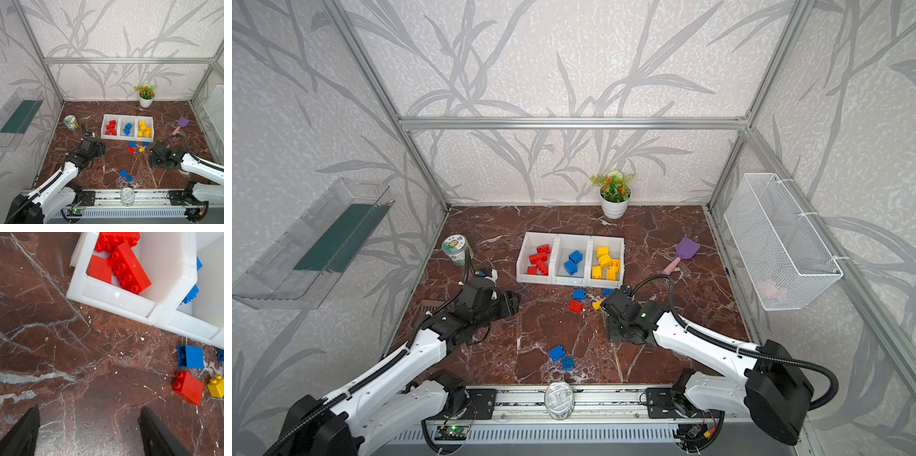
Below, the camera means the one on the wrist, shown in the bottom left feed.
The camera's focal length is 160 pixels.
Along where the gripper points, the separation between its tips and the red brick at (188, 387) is 4.1 inches.
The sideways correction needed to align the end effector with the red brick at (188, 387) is 5.8 inches to the right.
